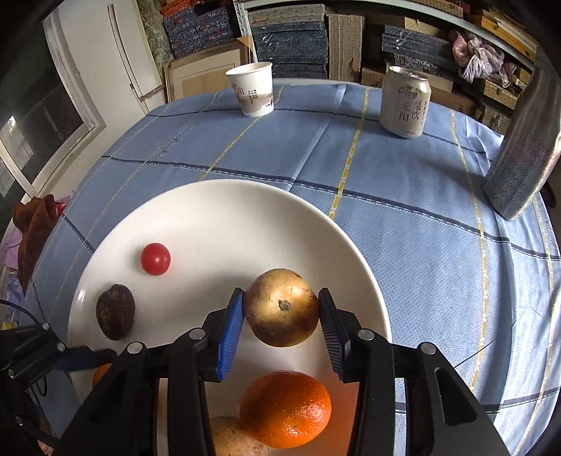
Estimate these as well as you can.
Is the distance from the camera to the brown round fruit near x=281, y=307 greater than the distance to the small orange near x=286, y=409?
=> yes
Find how much deeper the paper cup near x=251, y=88 is than the drink can near x=405, y=102 in this image. Answer in a sentence.
=> The camera's distance to the paper cup near x=251, y=88 is greater than its distance to the drink can near x=405, y=102 by 7.1 cm.
From the spot at pixel x=242, y=133, how far is the paper cup near x=251, y=88? Answer in a sentence.
=> The actual distance between the spot at pixel x=242, y=133 and the paper cup near x=251, y=88 is close to 7.5 cm.
How far away does the spot at pixel x=242, y=133 sit from the point where this was shot? Answer in a sentence.
=> The spot at pixel x=242, y=133 is at a depth of 28.4 cm.
the spot at pixel x=461, y=233 further from lens than the spot at pixel x=464, y=189
=> no
Let me know the depth of the spot at pixel x=248, y=214. Answer in a sentence.
=> From the viewpoint of this photo, the spot at pixel x=248, y=214 is 16.9 cm away.
